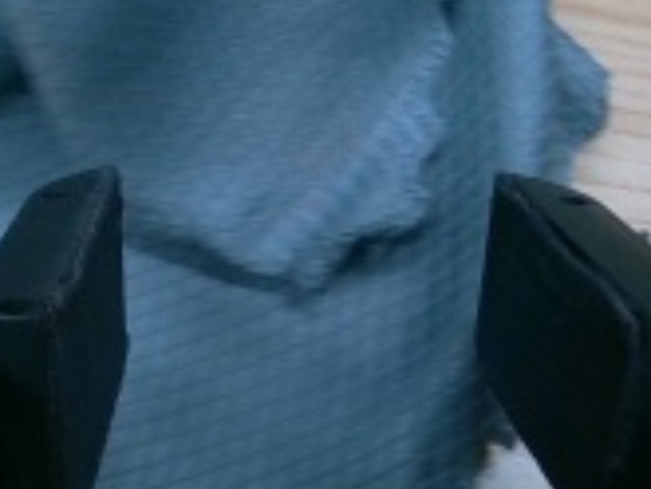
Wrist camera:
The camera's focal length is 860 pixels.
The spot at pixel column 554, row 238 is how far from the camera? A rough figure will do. about 85 millimeters
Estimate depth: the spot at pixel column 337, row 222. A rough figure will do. about 110 millimeters
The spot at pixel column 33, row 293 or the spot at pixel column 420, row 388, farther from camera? the spot at pixel column 420, row 388
